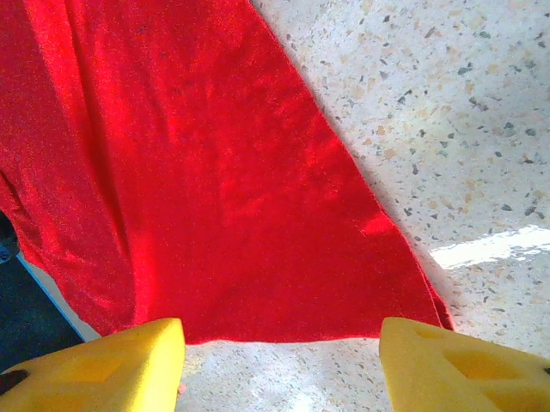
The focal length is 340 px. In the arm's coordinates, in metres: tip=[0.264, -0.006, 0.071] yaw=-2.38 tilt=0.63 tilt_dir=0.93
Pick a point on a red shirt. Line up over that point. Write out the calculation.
Red shirt: at (216, 172)
Spot straight below the gripper: (369, 228)
Error right in the image ~ -0.086 m
Error up in the image ~ 0.001 m
Image right, in the arm's axes = (cos(yaw), sin(yaw)) = (cos(-2.38), sin(-2.38)) = (-0.724, -0.690)
Image up, in the arm's axes = (-sin(yaw), cos(yaw)) = (0.690, -0.724)
Move = error right * image right + error up * image up = -0.086 * (-0.724, -0.690) + 0.001 * (0.690, -0.724) = (0.063, 0.059) m
Target = tip + move = (0.264, -0.006) + (0.063, 0.059) = (0.327, 0.053) m
Length of the move = sqrt(0.063**2 + 0.059**2) = 0.086 m
Lined up before moving (within 0.02 m)? 0.086 >= 0.02, so no
